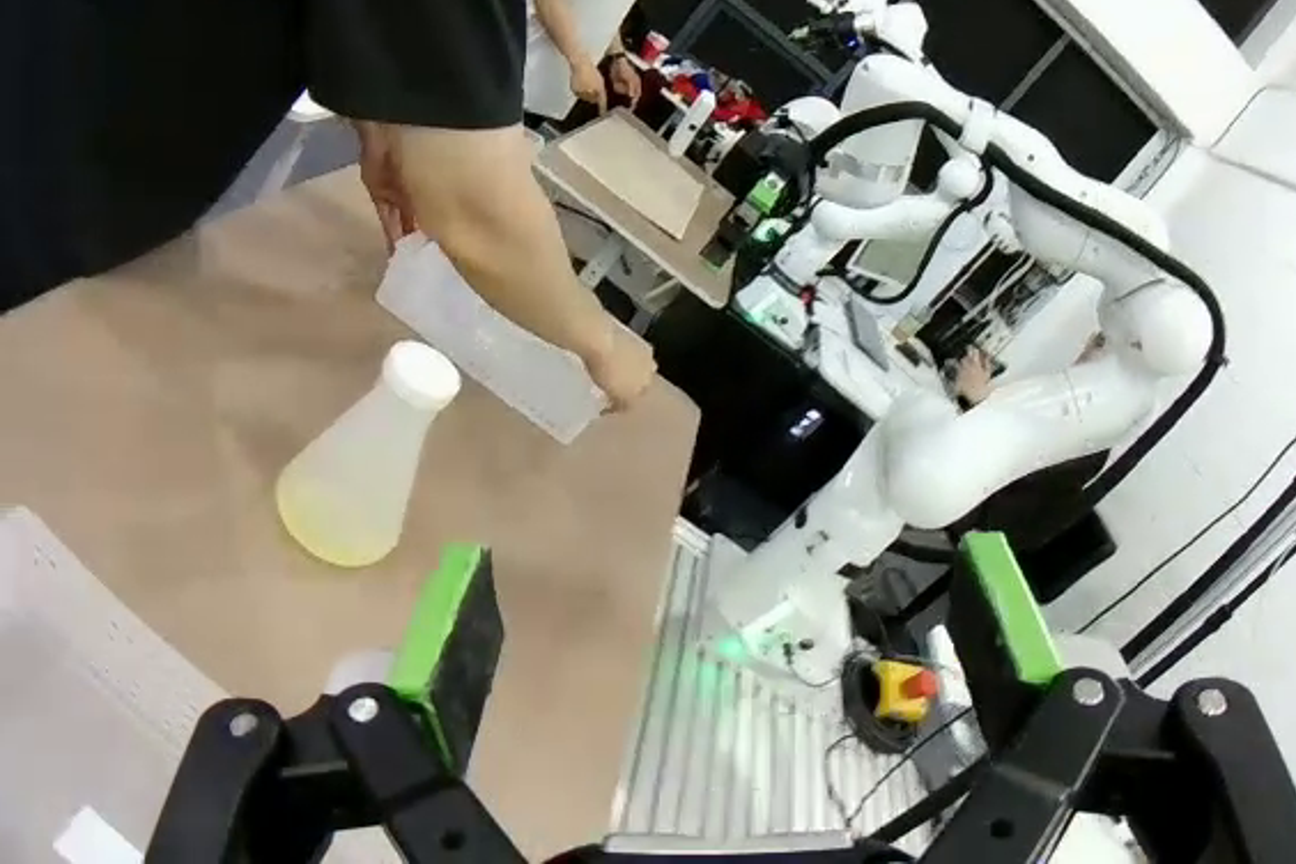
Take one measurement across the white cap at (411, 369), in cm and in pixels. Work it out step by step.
Actual size ~ 5.1 cm
Edge pixels: (389, 354), (453, 397)
Apparent size = sqrt((453 - 389)**2 + (397 - 354)**2) = 77 px
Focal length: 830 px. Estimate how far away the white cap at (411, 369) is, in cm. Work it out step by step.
Depth = focal length * actual size / apparent size = 830 * 5.1 / 77 = 55.0 cm
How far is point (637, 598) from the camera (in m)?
0.772
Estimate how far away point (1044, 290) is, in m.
5.012
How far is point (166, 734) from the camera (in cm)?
34.8
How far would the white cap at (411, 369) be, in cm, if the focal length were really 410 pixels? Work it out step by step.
Depth = focal length * actual size / apparent size = 410 * 5.1 / 77 = 27.2 cm
